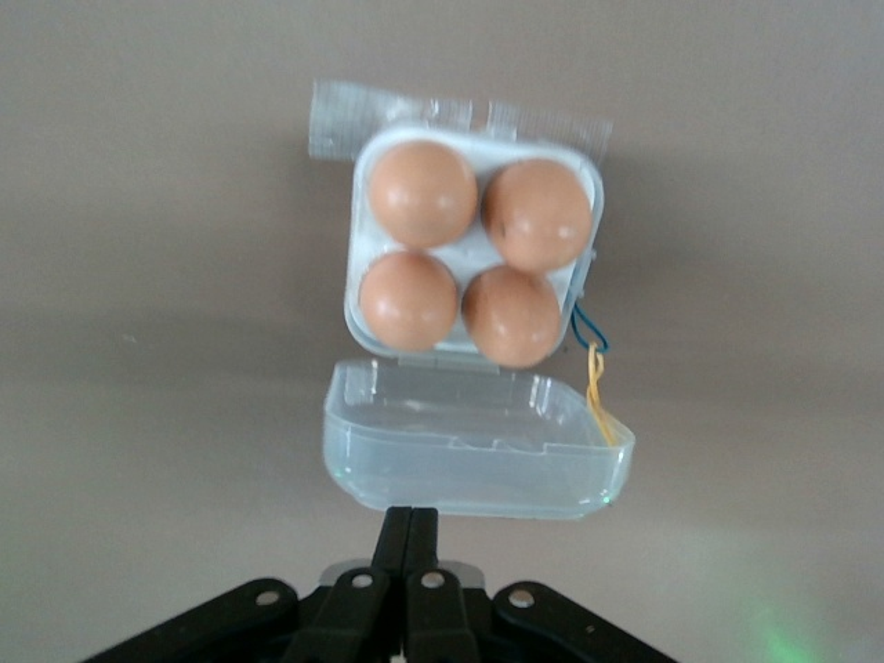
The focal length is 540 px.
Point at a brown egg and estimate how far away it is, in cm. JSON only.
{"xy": [421, 183], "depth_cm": 19.4}
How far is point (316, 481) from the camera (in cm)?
33.4
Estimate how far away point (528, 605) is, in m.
0.106
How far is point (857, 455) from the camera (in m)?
0.368
